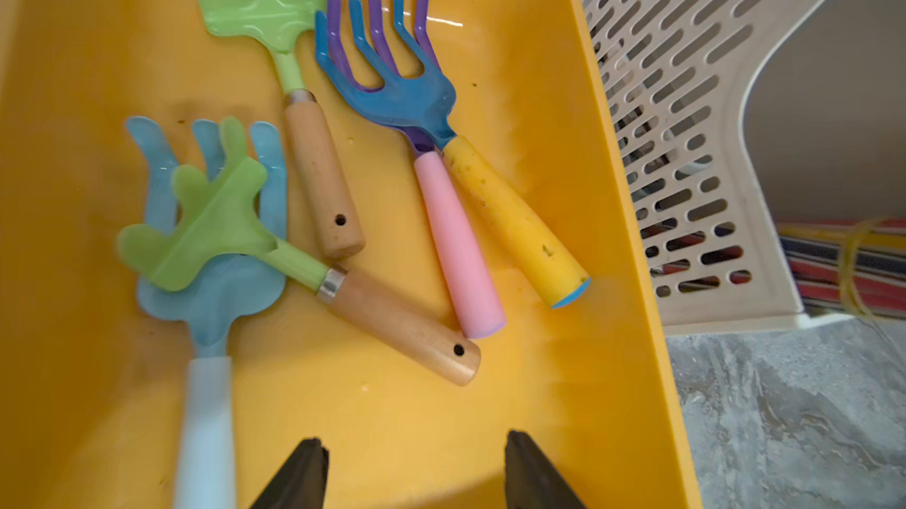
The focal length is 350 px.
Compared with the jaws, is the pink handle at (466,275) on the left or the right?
right

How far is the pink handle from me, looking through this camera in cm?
18.6

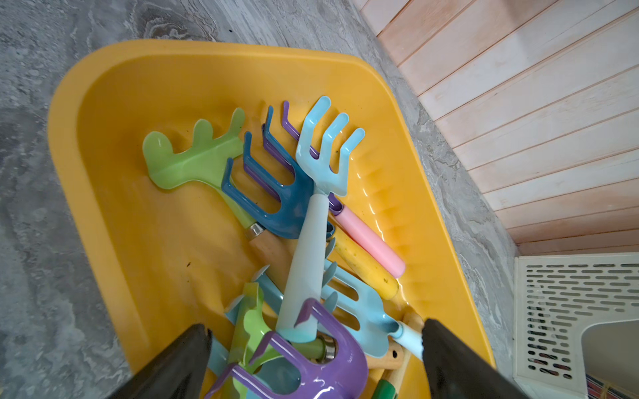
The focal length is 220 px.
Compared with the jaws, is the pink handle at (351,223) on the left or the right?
right

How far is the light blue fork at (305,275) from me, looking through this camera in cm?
14.6

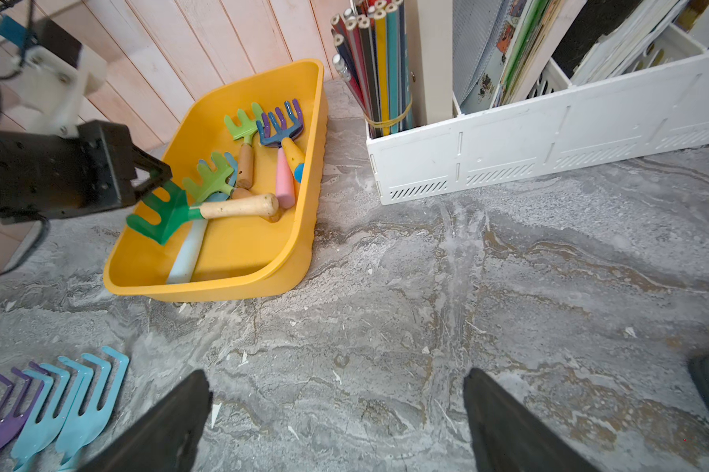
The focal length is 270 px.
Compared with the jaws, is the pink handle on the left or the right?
left

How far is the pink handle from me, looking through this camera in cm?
35.8

